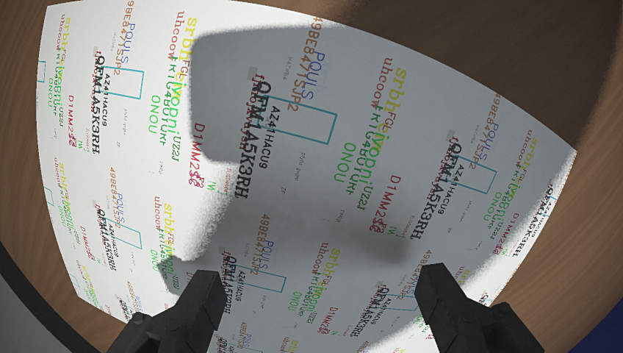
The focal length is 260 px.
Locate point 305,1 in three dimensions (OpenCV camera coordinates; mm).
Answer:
(-2, -58, 71)

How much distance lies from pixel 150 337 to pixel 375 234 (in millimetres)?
96

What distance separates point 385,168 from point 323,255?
0.045 m

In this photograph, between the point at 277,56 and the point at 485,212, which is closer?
the point at 277,56

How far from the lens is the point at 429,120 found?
3.37 inches

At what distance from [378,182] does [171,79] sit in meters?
0.087

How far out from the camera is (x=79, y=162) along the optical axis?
0.299ft

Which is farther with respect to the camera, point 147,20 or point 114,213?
point 114,213

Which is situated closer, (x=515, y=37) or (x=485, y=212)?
(x=515, y=37)

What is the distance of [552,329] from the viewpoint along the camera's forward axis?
16.2 centimetres

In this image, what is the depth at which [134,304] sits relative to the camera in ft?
0.418

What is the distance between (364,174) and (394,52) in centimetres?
4.5

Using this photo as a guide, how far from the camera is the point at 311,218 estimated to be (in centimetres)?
10.0

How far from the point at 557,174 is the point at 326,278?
0.135 metres

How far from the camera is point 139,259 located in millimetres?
112

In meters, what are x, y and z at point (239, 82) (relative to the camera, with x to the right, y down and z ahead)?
(-0.024, -0.032, 0.081)

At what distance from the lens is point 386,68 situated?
79 millimetres

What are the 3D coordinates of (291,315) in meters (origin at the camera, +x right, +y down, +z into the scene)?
(-0.011, 0.074, 0.123)

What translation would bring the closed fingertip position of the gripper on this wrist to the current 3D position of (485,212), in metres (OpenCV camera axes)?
(0.077, -0.027, 0.005)

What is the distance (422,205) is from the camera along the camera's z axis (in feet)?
0.322

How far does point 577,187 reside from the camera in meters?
0.096

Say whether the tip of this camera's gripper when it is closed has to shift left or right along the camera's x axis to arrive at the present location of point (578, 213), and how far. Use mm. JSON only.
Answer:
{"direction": "right", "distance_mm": 174}

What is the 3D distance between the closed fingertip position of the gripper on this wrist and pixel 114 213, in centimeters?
10.5

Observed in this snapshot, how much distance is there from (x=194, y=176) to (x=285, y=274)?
5.9 cm
